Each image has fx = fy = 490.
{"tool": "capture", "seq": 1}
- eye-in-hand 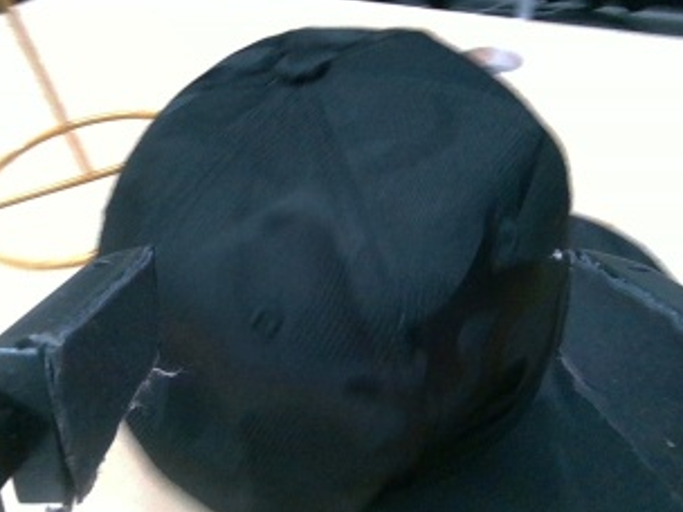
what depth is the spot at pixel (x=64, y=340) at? Judging by eye, the spot at pixel (x=64, y=340) is 61 mm from the camera.
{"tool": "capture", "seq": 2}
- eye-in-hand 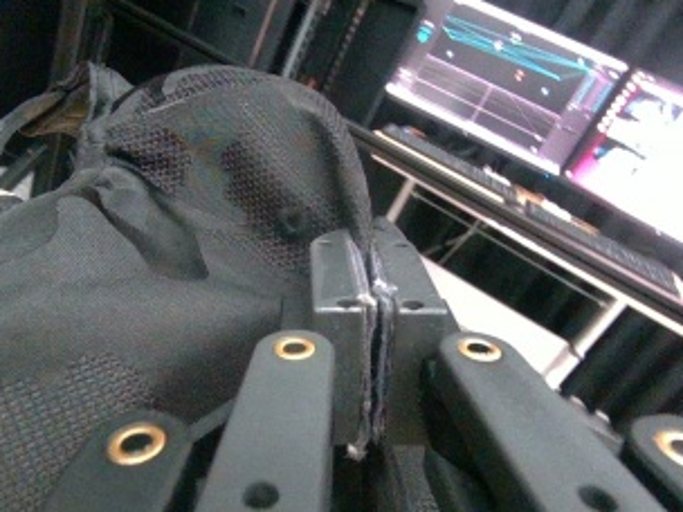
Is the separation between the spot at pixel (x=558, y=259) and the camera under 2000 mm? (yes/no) yes
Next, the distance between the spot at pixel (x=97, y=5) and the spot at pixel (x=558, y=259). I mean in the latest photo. The real-world distance between the spot at pixel (x=97, y=5) and the spot at pixel (x=558, y=259) is approximately 1360 mm.
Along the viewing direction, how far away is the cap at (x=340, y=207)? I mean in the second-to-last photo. From the lens, the cap at (x=340, y=207) is about 125 mm away.
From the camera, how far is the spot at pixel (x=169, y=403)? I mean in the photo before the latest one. The camera sees the spot at pixel (x=169, y=403) at a depth of 129 mm.
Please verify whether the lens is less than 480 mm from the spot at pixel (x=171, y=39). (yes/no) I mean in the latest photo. no
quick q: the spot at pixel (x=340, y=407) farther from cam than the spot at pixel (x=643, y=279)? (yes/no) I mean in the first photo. yes
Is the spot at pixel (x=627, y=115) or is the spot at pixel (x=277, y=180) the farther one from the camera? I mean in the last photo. Of the spot at pixel (x=627, y=115) and the spot at pixel (x=277, y=180), the one with the larger depth is the spot at pixel (x=627, y=115).
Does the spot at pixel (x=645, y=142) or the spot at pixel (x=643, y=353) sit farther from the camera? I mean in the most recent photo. Of the spot at pixel (x=645, y=142) and the spot at pixel (x=643, y=353), the one sitting further away is the spot at pixel (x=643, y=353).
